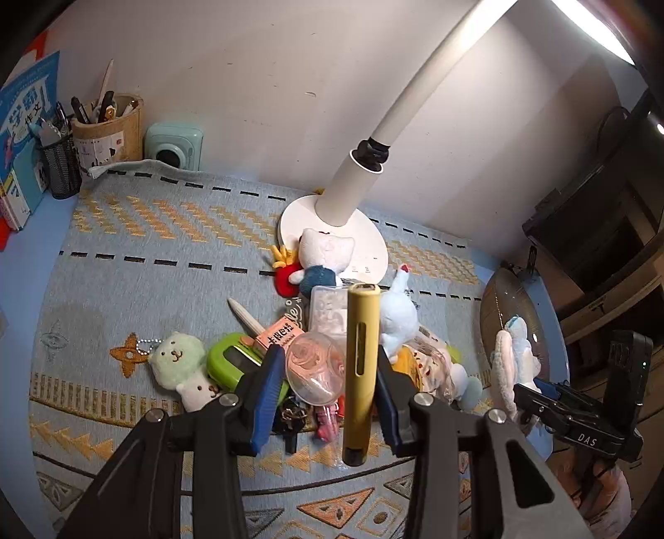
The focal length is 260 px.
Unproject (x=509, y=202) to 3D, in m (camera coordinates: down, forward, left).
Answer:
(-0.174, 0.408, -0.382)

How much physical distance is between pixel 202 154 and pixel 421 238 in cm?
39.6

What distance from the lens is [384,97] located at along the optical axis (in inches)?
9.66

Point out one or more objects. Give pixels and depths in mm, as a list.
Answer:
- yellow tube-shaped case (361, 369): 86 mm
- woven mat (125, 257): 215 mm

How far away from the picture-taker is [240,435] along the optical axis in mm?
65

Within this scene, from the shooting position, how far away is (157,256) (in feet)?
0.771

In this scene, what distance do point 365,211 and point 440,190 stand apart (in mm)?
141

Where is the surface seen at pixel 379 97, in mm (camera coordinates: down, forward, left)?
(-232, 246, -66)

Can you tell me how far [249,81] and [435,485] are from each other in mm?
348

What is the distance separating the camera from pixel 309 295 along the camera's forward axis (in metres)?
0.258

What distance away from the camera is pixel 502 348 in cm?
16.2

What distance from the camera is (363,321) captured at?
8.4cm

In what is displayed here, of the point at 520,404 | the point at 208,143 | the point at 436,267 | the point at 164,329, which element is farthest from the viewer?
the point at 436,267

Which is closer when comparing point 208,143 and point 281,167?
point 208,143

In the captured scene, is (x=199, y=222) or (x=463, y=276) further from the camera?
(x=463, y=276)

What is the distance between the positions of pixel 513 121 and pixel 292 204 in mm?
371

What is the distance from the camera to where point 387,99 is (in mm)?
248

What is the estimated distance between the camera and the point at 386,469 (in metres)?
0.226
